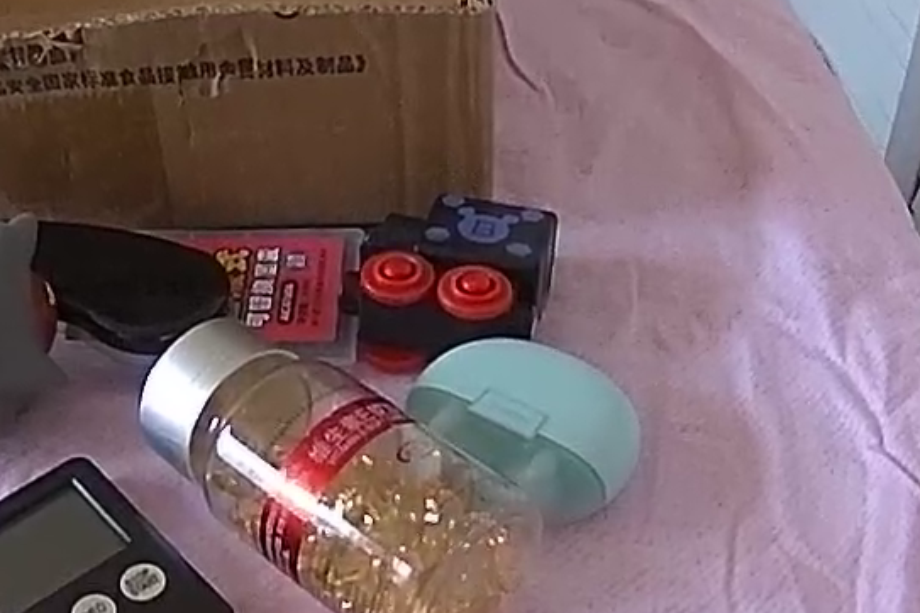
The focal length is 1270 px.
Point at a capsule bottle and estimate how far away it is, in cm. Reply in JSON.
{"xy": [349, 513], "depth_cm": 26.4}
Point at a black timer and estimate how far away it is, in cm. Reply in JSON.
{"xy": [78, 596], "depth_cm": 28.3}
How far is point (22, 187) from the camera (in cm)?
37.3
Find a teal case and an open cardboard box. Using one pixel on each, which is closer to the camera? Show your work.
Teal case: pixel (527, 427), depth: about 30.6 cm
Open cardboard box: pixel (124, 129), depth: about 36.0 cm
Compare the depths: 30.6 < 36.0
Closer: teal case
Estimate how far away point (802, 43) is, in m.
0.49
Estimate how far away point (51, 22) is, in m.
0.48
